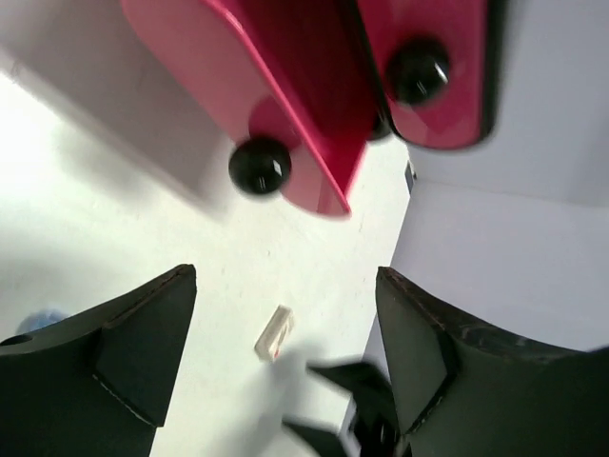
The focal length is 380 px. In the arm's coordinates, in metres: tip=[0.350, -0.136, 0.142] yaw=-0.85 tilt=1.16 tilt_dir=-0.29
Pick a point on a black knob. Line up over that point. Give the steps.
Black knob: pixel (261, 164)
Going straight down, the gripper lands at: (82, 222)
Offset right in the image ≈ 0.030 m
Offset up in the image ≈ 0.036 m
Image right, in the arm's axes = (cos(yaw), sin(yaw)) = (cos(-0.85), sin(-0.85)) = (0.660, -0.751)
Image up, in the arm's axes = (-sin(yaw), cos(yaw)) = (0.751, 0.660)
Move = offset right × image right + offset up × image up = 0.030 × (0.660, -0.751) + 0.036 × (0.751, 0.660) = (0.047, 0.001) m
Goal = tip + move = (0.350, -0.136) + (0.047, 0.001) = (0.397, -0.135) m
Length of the move = √(0.047² + 0.001²) = 0.047 m
Lined up before the move (within 0.02 m)? 0.047 ≥ 0.02, so no
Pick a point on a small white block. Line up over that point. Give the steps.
Small white block: pixel (280, 326)
Going straight down, the gripper lands at: (82, 222)
Offset right in the image ≈ 0.181 m
Offset up in the image ≈ -0.177 m
Image right, in the arm's axes = (cos(yaw), sin(yaw)) = (cos(-0.85), sin(-0.85)) = (0.660, -0.751)
Image up, in the arm's axes = (-sin(yaw), cos(yaw)) = (0.751, 0.660)
Move = offset right × image right + offset up × image up = 0.181 × (0.660, -0.751) + (-0.177) × (0.751, 0.660) = (-0.013, -0.253) m
Goal = tip + move = (0.350, -0.136) + (-0.013, -0.253) = (0.337, -0.389) m
Length of the move = √((-0.013)² + (-0.253)²) = 0.253 m
Lined up before the move (within 0.02 m)? 0.253 ≥ 0.02, so no
